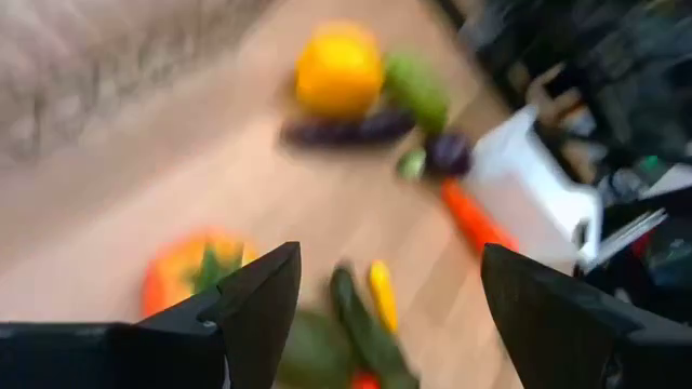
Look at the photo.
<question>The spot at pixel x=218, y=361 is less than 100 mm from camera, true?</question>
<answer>Yes.</answer>
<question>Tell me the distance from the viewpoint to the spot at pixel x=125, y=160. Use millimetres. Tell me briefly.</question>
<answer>Looks like 254 mm.</answer>
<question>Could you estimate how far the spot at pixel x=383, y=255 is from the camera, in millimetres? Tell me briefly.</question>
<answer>366 mm or so.</answer>
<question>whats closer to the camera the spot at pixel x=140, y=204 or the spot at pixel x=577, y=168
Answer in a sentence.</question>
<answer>The spot at pixel x=140, y=204 is closer.</answer>
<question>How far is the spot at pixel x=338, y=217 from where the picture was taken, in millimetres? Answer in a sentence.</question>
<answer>The camera is 348 mm from the spot at pixel x=338, y=217.</answer>
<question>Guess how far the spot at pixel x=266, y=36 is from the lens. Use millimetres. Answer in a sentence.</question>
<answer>It's 369 mm away.</answer>
